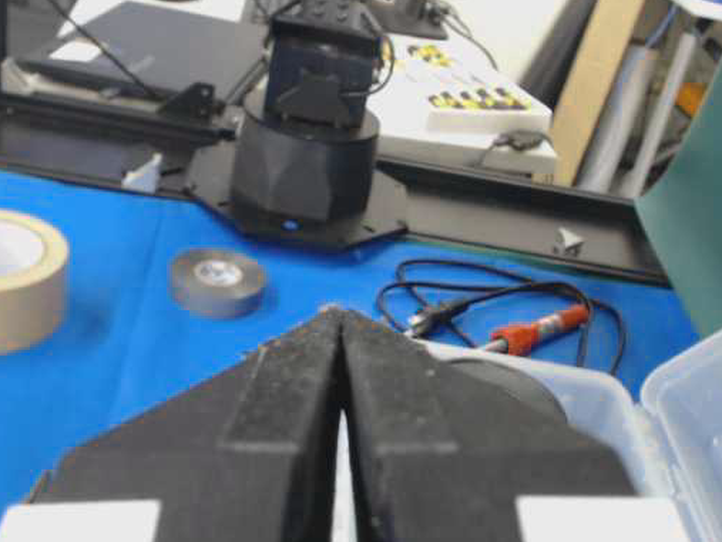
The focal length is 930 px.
- What's the 3D distance the spot at pixel <590, 511> to the spot at pixel <417, 33>?
- around 1.48 m
- Are the camera and the spot at pixel <584, 467> separated by more than 0.2 m? (yes/no)
- no
- How far away does the spot at pixel <590, 511> sit from the point where this was shot?
- around 0.08 m
- Which is the far one, the spot at pixel <560, 91> or the spot at pixel <144, 22>?
- the spot at pixel <560, 91>
- How far from the spot at pixel <343, 60> is the spot at pixel <560, 91>?
- around 1.50 m
- Please tell me the depth of the spot at pixel <583, 59> as seen from the camera.
- around 2.14 m
